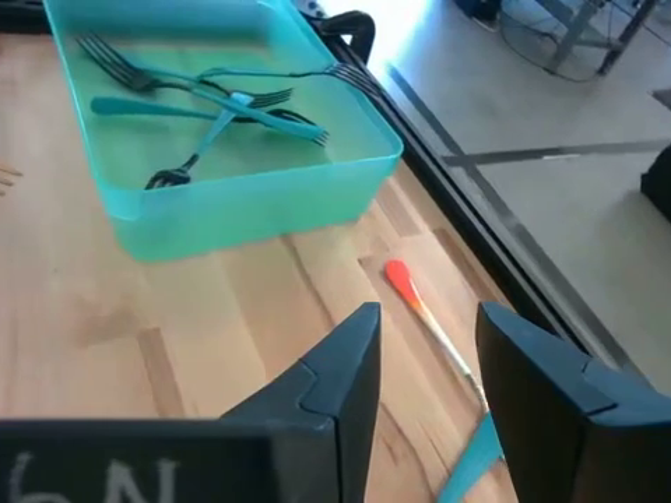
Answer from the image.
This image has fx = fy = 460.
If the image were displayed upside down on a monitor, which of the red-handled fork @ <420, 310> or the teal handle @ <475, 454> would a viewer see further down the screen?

the red-handled fork

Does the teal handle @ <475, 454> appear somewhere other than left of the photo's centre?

yes

